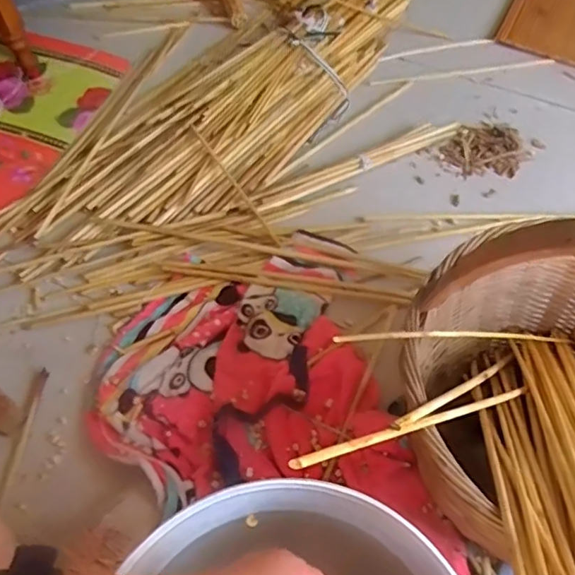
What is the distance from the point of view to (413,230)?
39.88 inches

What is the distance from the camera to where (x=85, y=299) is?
91.9 centimetres

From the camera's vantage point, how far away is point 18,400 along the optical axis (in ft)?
2.75

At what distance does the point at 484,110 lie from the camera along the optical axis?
1153 mm

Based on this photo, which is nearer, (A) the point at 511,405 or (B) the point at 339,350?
(A) the point at 511,405

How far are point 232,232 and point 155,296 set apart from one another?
0.18 meters

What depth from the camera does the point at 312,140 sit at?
3.609 ft

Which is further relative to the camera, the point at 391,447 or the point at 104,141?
the point at 104,141

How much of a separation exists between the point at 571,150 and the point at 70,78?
1.01 m

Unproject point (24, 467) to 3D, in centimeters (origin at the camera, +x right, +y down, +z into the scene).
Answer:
(-37.4, 25.7, 79.1)

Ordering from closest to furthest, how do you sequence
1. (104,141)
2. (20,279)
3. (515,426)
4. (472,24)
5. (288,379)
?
(515,426) < (288,379) < (20,279) < (104,141) < (472,24)

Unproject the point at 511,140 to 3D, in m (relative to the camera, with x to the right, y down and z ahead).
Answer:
(0.437, -0.285, 1.094)

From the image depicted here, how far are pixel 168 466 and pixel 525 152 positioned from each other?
863mm

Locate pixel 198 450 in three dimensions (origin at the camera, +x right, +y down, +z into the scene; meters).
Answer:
(-0.126, 0.231, 0.780)

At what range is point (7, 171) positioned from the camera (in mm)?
1071

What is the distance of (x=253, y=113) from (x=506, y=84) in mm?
548

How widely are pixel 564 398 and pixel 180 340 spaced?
54.5 centimetres

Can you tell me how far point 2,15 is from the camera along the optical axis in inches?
43.49

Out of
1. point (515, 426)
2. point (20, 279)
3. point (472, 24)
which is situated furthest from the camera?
point (472, 24)

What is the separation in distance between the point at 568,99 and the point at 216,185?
727 millimetres

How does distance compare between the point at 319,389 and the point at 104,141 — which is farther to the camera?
the point at 104,141

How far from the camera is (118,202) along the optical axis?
102.9 cm

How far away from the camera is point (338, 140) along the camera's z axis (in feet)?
3.62
